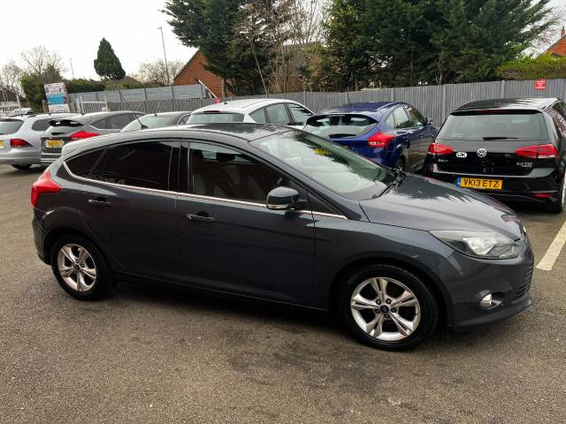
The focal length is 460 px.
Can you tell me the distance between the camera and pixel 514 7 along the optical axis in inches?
654

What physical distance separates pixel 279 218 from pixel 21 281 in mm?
3144

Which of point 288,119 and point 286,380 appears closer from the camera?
point 286,380

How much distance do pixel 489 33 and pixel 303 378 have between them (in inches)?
671

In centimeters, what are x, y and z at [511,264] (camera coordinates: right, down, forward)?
(148, 34, 298)

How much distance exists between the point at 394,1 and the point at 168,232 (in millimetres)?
16827

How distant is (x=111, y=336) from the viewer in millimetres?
3557

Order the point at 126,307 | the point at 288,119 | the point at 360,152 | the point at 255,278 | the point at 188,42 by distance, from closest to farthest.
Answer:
the point at 255,278
the point at 126,307
the point at 360,152
the point at 288,119
the point at 188,42

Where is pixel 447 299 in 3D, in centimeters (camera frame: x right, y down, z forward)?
(104, 55, 292)

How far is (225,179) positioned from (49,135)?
8.82 metres

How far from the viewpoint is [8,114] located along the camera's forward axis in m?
30.8

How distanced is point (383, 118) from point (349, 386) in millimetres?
5184

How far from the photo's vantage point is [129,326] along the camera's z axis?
12.1 feet

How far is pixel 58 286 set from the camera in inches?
180

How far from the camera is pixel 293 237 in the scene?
3.18 metres

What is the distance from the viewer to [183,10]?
28.4 m

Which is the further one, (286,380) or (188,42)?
(188,42)

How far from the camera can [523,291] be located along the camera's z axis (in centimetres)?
312

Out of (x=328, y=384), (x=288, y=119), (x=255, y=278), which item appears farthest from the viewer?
(x=288, y=119)

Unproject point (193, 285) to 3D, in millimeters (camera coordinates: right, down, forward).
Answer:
(-710, 584, 3641)

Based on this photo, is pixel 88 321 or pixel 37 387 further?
pixel 88 321

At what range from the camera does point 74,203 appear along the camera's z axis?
3975 millimetres

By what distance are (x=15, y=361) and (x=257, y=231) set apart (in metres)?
1.94
